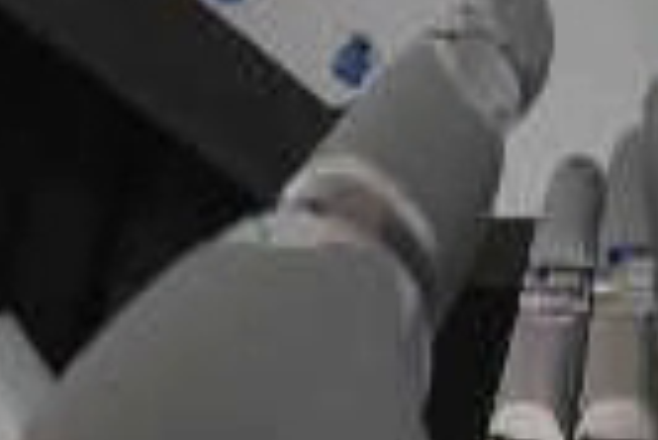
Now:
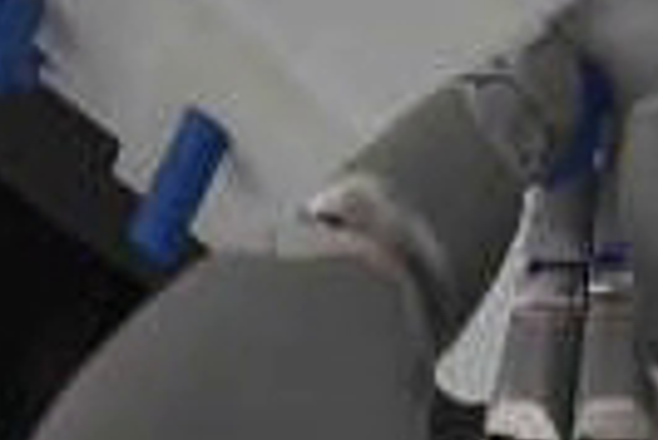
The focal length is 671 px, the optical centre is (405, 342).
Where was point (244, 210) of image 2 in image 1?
out of view
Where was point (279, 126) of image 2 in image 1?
out of view
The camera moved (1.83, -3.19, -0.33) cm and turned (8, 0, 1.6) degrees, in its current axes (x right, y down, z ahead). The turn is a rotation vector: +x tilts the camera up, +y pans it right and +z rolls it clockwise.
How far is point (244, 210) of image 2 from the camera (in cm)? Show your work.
Same point in image 1: out of view, so can't triangulate
Depth by eye ≈ 24.3 cm
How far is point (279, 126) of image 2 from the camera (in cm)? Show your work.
Same point in image 1: out of view, so can't triangulate
Depth by eye ≈ 18.0 cm
